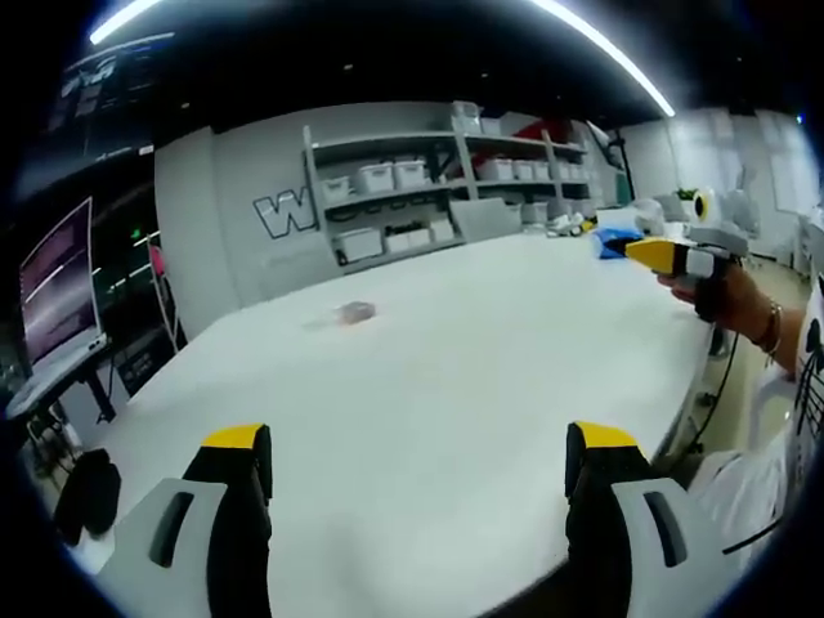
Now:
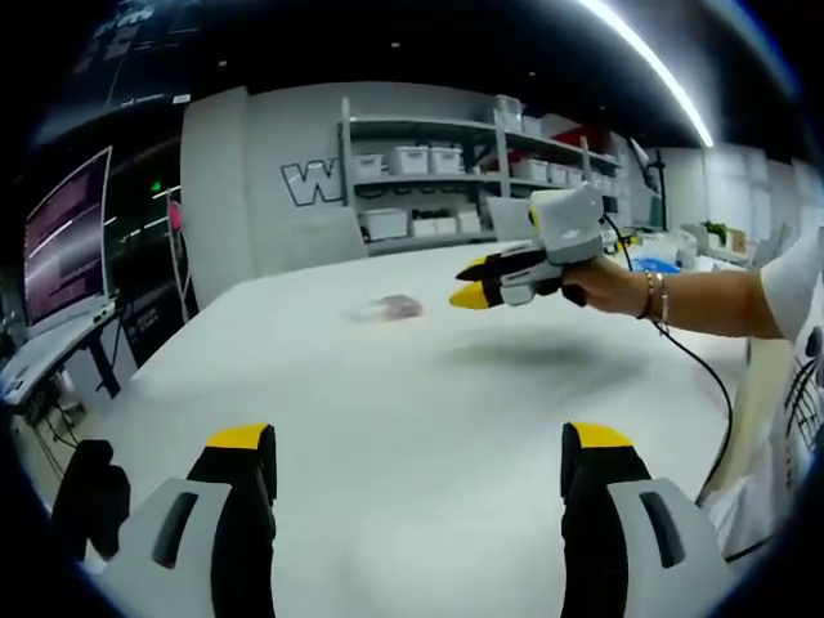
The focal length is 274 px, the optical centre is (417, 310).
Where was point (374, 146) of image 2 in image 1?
[340, 169]
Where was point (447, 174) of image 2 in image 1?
[413, 187]
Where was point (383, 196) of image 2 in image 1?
[355, 217]
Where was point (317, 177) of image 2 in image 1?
[289, 207]
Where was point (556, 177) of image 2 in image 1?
[523, 173]
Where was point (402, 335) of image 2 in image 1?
[358, 332]
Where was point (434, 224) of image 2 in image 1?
[408, 238]
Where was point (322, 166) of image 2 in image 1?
[293, 196]
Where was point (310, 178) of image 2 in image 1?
[283, 209]
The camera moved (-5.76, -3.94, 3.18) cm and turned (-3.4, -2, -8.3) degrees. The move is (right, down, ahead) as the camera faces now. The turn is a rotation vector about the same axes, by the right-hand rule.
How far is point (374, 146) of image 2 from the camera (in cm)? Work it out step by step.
Same point in image 1: (340, 169)
Lens distortion: too large to triangulate
Depth by eye ≈ 277.7 cm
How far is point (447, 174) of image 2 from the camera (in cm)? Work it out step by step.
Same point in image 1: (413, 187)
Lens distortion: too large to triangulate
Depth by eye ≈ 259.5 cm
